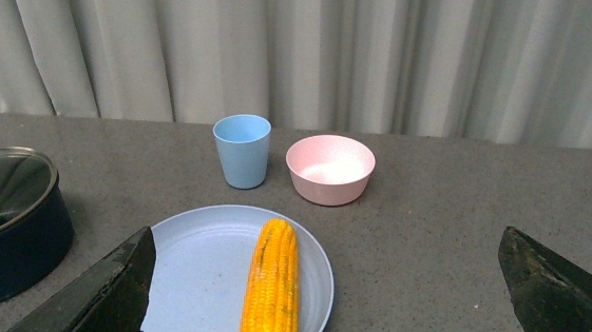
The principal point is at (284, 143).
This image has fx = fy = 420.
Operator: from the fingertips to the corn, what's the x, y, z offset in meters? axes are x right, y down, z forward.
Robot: (-0.021, 0.128, 0.240)
